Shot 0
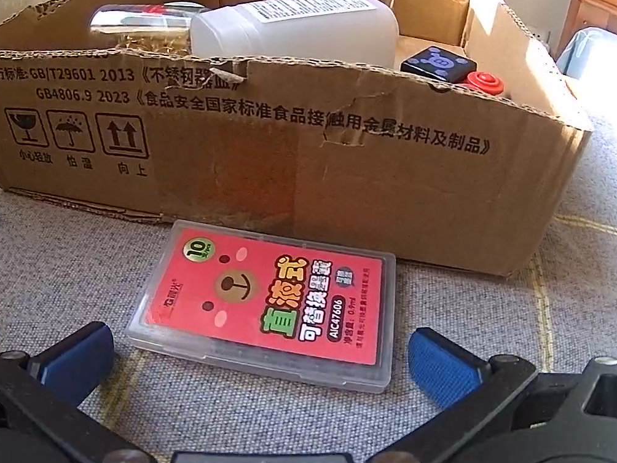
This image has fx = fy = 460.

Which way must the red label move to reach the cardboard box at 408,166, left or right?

right

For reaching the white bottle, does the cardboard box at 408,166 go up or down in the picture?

up

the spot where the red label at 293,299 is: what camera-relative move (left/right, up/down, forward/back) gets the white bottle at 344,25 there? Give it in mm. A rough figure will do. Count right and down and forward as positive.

(-23, +108, -18)

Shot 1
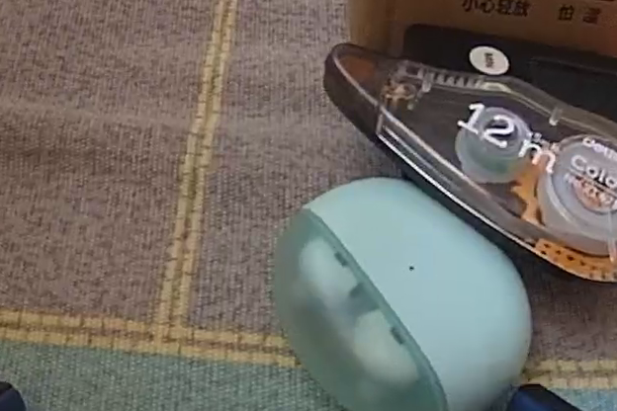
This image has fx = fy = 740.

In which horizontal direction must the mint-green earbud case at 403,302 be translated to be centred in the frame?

left

